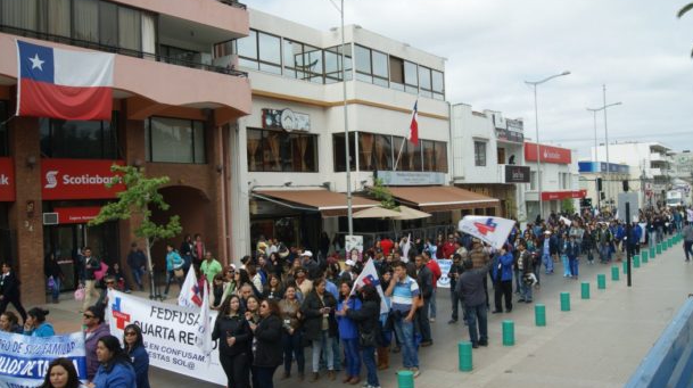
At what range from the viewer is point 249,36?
2624 centimetres

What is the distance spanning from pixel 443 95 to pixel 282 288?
99.3ft

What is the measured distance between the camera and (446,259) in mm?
19246

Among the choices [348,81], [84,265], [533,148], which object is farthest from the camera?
[533,148]

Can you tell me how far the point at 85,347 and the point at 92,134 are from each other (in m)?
13.7

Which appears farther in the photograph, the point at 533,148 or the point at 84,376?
the point at 533,148

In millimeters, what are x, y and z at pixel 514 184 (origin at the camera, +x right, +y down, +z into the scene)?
(12970, -706, 47629)

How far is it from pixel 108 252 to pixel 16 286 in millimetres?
6425

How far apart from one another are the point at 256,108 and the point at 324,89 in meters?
4.58

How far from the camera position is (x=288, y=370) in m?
10.2

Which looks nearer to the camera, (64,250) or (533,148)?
(64,250)

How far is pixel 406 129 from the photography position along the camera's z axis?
33.4 m

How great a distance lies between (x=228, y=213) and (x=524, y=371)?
53.0 ft

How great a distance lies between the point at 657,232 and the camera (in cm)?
3389

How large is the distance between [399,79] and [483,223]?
20.0m

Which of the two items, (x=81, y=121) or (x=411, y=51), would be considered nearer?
(x=81, y=121)

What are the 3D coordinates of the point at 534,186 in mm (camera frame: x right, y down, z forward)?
(15791, -675, 52034)

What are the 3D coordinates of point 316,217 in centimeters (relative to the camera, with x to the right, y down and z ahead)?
(-142, 115, 2964)

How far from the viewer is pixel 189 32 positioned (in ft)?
75.0

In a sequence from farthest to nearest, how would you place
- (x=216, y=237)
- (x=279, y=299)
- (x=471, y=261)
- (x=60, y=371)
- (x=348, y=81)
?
1. (x=348, y=81)
2. (x=216, y=237)
3. (x=471, y=261)
4. (x=279, y=299)
5. (x=60, y=371)

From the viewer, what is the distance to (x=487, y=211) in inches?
1735

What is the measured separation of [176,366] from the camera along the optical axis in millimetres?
9632

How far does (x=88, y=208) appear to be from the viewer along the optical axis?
19.1 m
